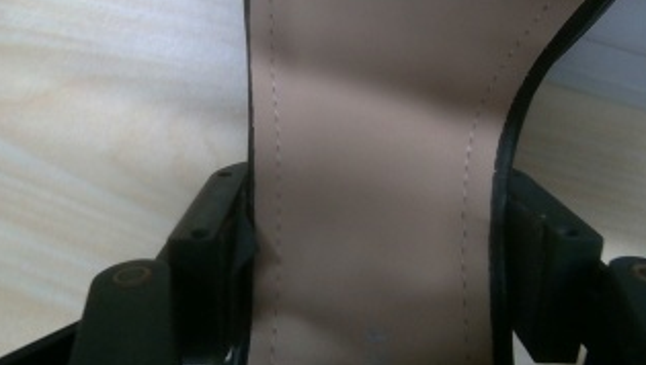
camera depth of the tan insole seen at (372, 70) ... 82 mm
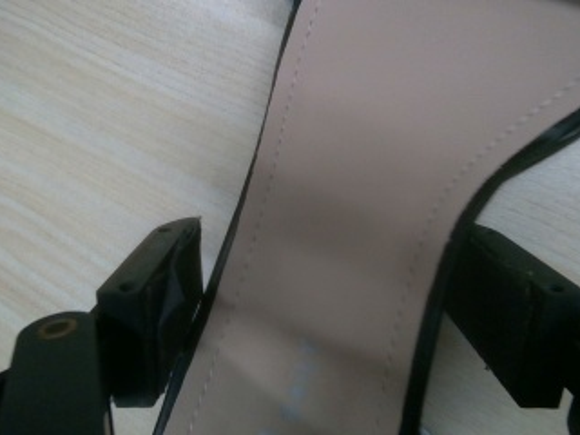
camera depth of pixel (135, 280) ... 68 mm
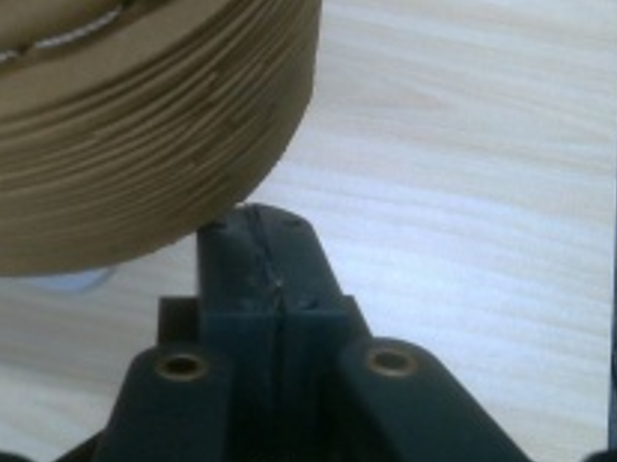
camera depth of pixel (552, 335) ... 290 mm
